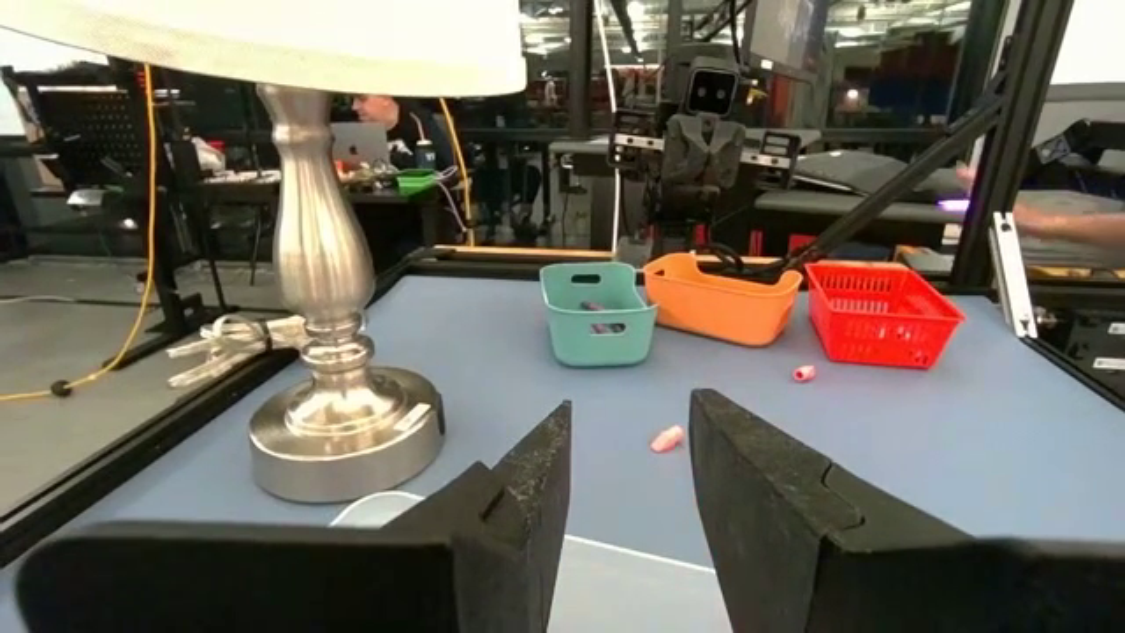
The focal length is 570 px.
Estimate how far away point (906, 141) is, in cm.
311.8
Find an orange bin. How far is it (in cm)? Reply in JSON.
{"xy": [716, 306], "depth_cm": 56.9}
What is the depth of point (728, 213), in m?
1.032
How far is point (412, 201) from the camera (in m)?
2.072
